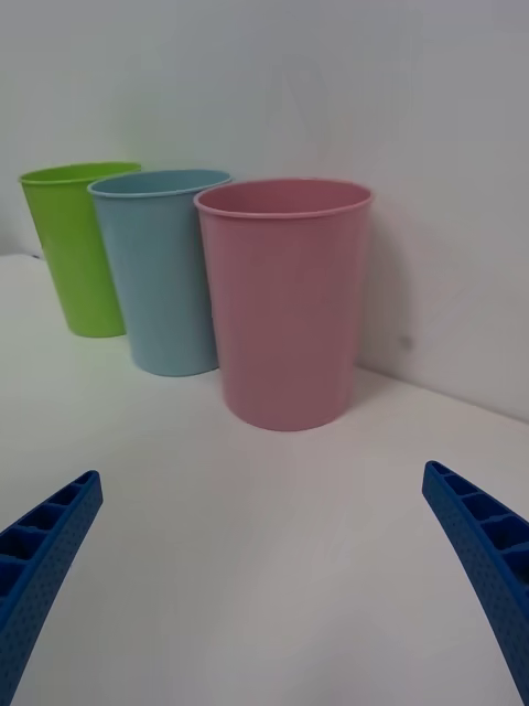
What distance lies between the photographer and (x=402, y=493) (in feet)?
1.222

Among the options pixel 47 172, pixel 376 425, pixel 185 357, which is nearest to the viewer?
pixel 376 425

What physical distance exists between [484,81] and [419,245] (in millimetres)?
145

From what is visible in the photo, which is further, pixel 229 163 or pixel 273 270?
pixel 229 163

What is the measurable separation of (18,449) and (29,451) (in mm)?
13

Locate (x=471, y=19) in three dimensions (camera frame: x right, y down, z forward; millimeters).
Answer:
(167, -267, 339)

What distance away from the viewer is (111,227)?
46.0 centimetres

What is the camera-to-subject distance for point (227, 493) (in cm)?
38.1

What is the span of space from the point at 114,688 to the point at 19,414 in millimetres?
328

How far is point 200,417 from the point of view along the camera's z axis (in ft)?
1.553

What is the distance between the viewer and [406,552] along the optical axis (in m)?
0.325

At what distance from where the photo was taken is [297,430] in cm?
44.9

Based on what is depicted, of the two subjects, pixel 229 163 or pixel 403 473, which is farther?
pixel 229 163

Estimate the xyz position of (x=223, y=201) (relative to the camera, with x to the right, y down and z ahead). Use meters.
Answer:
(-0.038, -0.158, 0.443)

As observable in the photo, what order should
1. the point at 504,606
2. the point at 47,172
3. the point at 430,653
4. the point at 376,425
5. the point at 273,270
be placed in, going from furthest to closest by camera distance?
the point at 47,172
the point at 376,425
the point at 273,270
the point at 430,653
the point at 504,606

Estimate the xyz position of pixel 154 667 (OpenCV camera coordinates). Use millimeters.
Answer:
(-65, 192, 264)

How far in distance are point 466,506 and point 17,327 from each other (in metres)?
0.725

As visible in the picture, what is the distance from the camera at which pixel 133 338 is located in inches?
21.35

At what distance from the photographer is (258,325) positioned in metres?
0.394

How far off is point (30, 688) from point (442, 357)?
450mm

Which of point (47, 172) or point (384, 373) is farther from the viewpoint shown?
point (47, 172)

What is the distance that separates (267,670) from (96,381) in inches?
15.18

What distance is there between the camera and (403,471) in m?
0.395
